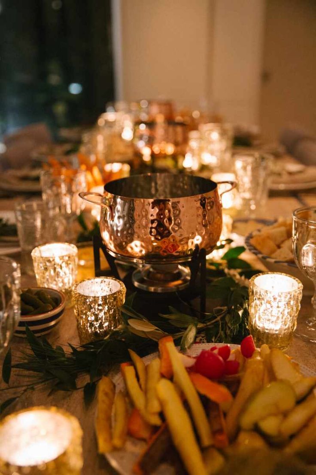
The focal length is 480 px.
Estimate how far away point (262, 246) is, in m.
1.09
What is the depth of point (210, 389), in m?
0.62
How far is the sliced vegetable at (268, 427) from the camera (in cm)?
55.7
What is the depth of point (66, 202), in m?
1.39
